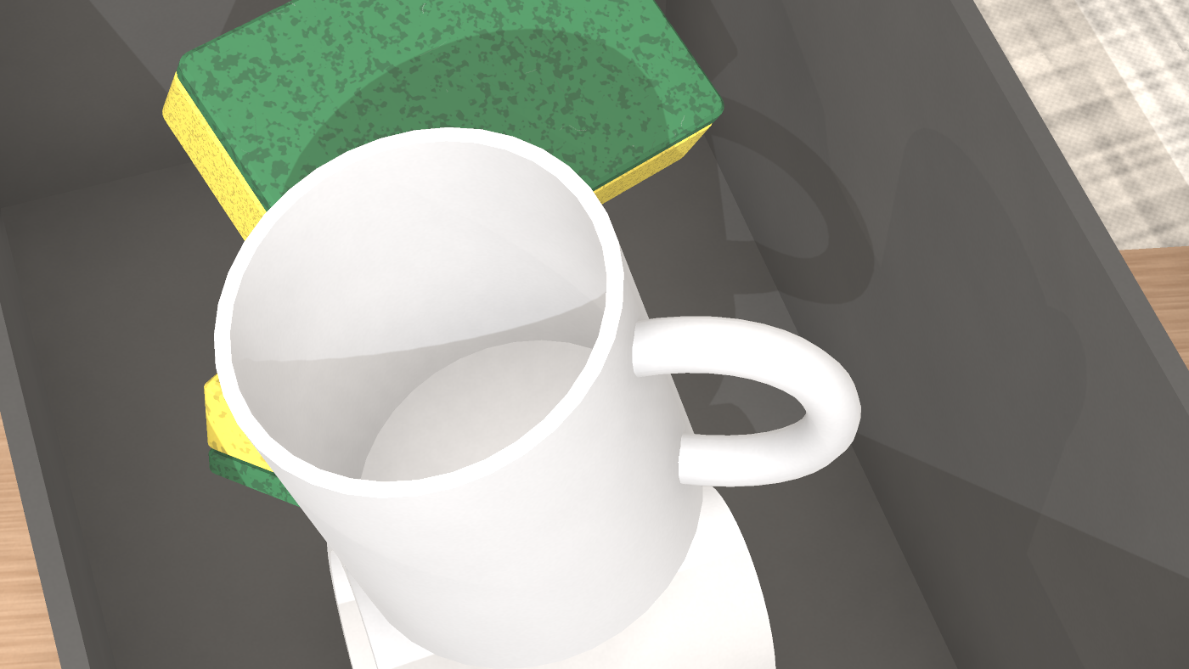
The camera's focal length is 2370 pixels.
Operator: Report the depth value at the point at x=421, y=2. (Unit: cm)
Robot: 52.5
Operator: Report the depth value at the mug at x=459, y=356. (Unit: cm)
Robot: 49.7
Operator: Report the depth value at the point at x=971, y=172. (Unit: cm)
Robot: 48.1
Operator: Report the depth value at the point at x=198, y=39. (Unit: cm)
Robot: 61.6
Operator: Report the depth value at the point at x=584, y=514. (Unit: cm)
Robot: 42.3
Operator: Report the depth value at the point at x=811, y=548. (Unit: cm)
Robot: 58.8
